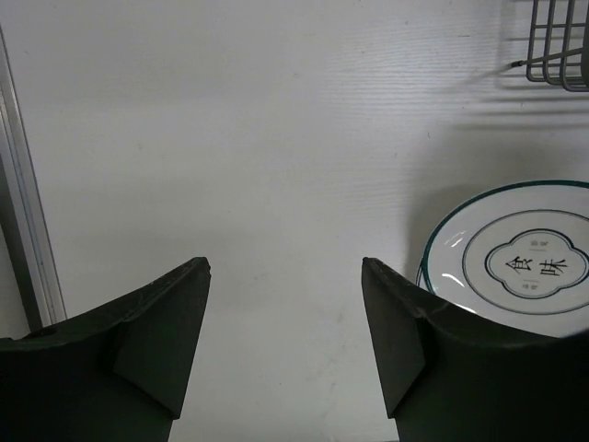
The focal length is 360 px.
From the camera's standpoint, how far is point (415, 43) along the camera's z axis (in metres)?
0.311

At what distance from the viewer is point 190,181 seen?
1.107ft

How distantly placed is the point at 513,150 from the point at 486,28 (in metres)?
0.111

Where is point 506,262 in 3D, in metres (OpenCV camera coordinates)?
(0.209, 0.037, 0.357)

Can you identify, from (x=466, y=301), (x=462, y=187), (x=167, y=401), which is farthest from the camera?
(x=466, y=301)

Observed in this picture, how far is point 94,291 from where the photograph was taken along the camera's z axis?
364mm

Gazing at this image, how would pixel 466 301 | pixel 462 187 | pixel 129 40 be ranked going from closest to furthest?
pixel 129 40
pixel 462 187
pixel 466 301

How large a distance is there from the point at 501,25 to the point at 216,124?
0.263 metres

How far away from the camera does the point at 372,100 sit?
322mm

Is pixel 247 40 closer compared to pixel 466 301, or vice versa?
pixel 247 40

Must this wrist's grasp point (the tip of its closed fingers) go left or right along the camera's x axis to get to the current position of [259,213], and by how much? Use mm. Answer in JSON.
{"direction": "left", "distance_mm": 30}

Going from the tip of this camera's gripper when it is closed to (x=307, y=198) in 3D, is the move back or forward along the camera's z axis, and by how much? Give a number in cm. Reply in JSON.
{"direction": "forward", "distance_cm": 19.3}

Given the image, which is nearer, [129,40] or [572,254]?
[129,40]

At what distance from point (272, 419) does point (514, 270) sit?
0.998ft

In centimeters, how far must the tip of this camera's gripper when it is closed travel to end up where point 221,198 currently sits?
20.8

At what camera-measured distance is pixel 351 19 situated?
30.6cm

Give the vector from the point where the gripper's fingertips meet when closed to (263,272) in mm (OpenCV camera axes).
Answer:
(-28, 30, 211)

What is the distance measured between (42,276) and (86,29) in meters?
0.240

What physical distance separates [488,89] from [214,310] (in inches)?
13.18

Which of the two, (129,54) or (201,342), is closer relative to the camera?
(129,54)

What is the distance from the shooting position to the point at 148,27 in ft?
1.001

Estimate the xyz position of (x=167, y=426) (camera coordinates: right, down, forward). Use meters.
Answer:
(-0.038, 0.058, 0.103)

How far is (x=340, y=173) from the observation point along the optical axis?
33.7 cm

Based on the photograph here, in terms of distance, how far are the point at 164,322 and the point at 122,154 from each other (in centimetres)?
27.8

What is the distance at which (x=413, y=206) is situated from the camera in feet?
1.135

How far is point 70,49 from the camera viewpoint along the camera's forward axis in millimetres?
309

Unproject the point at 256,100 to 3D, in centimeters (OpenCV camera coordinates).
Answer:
(-3.6, -11.2, 32.1)
